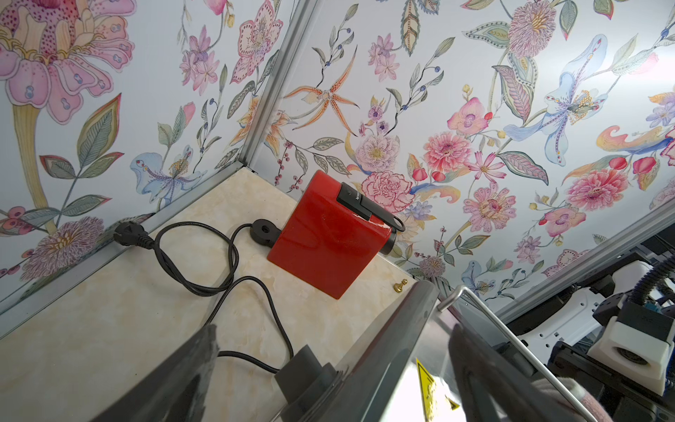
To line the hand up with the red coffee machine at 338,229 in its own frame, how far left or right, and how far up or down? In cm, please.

0.8 cm to the right; 15.2 cm down

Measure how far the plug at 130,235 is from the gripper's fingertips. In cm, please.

~39.8 cm

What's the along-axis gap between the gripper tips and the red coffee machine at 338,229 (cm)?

~31.9 cm

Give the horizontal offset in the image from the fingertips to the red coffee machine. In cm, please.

0.8 cm to the right

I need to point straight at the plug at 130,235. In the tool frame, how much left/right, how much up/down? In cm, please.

30.4 cm to the left; 10.8 cm down

